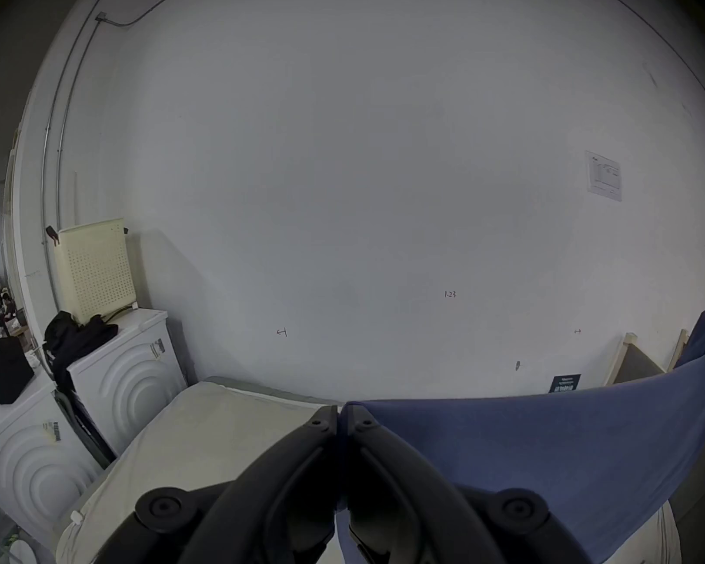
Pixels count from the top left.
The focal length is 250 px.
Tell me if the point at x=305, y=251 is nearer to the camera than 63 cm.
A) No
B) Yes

A

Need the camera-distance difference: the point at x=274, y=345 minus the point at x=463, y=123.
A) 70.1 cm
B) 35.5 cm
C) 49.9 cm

B

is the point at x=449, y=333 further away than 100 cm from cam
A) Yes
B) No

B

